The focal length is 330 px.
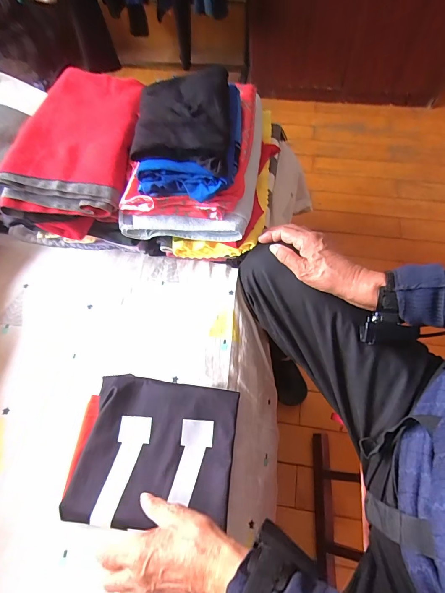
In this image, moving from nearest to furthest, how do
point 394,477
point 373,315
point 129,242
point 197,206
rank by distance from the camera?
1. point 394,477
2. point 373,315
3. point 197,206
4. point 129,242

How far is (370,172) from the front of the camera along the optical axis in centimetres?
125.8

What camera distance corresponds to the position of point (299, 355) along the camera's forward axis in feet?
1.703

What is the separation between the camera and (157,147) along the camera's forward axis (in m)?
0.475

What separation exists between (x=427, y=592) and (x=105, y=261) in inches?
24.75

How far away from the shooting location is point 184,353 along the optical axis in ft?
1.728

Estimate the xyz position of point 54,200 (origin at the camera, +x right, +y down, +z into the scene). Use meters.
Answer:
(-0.271, -0.155, 0.534)

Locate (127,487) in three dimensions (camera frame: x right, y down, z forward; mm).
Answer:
(-126, 252, 438)

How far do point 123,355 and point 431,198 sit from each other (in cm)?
119.3

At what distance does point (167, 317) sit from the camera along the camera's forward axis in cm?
56.5

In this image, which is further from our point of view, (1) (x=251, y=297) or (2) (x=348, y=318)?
(1) (x=251, y=297)

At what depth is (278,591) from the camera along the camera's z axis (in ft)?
0.927

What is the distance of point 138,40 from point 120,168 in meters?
1.518

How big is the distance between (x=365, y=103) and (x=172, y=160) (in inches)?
53.00

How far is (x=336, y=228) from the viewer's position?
44.75 inches

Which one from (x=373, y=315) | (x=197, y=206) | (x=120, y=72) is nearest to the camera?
(x=373, y=315)

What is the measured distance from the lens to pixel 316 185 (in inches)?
48.85

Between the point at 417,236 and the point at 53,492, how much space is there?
118.3 centimetres

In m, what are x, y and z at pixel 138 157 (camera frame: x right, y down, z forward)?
(-0.125, -0.208, 0.494)

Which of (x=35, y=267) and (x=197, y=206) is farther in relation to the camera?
(x=35, y=267)

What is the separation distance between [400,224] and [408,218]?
4.1 centimetres

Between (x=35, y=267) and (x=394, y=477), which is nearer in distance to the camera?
(x=394, y=477)

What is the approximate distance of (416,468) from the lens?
1.188 feet
